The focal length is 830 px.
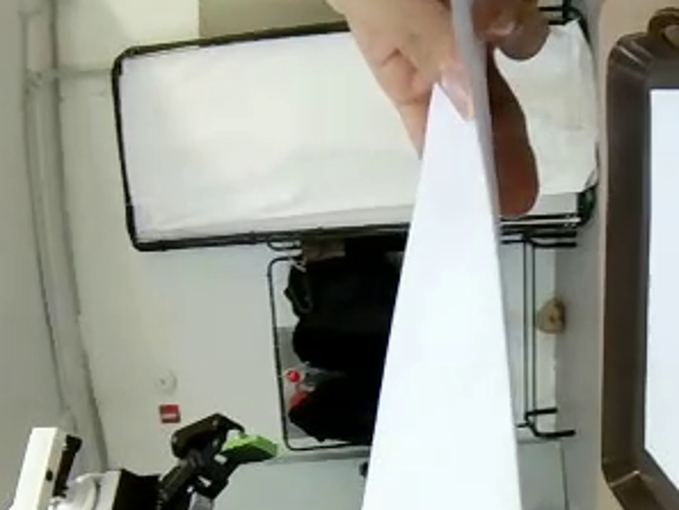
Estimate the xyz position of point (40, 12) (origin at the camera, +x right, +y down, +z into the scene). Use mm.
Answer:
(-1572, -1260, 3981)

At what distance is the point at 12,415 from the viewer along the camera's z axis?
11.586ft

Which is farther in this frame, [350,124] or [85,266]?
[85,266]

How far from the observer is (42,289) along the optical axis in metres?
4.051

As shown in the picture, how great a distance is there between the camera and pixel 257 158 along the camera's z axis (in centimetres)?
396.6

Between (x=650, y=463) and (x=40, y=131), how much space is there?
3.910 m

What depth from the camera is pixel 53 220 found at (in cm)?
410.7

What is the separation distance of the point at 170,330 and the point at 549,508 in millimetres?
2348

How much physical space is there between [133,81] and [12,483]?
1.980 meters

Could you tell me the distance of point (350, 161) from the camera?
3.908 metres

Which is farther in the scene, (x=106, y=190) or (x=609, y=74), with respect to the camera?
(x=106, y=190)

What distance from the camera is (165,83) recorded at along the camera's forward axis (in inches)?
156.29

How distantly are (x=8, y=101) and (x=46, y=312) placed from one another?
1.081 metres

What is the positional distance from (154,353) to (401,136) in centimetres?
177.9

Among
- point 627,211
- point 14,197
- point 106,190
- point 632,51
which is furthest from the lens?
point 106,190

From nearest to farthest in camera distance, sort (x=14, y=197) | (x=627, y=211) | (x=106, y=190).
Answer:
(x=627, y=211) → (x=14, y=197) → (x=106, y=190)

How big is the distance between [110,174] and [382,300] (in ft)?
5.207

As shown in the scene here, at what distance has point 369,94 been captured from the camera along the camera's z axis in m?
3.840

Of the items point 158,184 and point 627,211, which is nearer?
point 627,211

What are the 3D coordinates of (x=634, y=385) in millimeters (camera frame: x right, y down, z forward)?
(247, 108, 656)

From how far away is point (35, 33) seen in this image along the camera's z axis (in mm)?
3936

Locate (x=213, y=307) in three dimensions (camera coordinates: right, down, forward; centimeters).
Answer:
(-67.0, 26.9, 434.9)

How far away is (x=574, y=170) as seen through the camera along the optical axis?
361.3 centimetres
